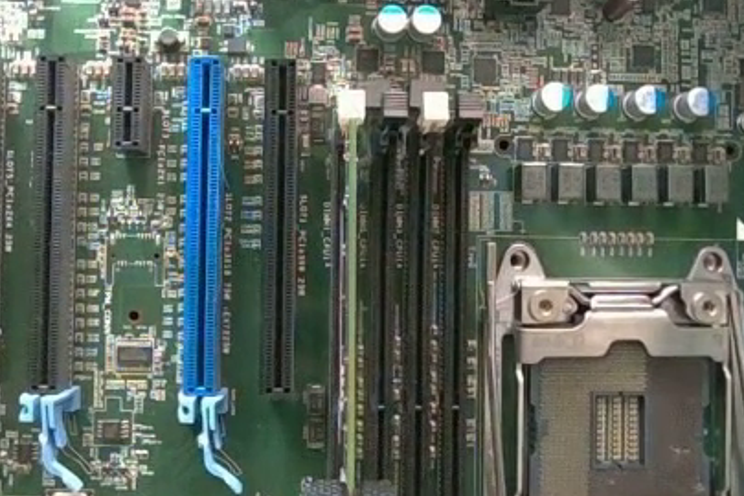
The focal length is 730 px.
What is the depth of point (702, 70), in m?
0.208
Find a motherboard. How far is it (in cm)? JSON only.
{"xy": [281, 206], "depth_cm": 19.9}
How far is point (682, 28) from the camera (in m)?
0.208
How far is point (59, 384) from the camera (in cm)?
19.2
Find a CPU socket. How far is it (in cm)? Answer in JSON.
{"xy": [623, 482], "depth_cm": 20.0}
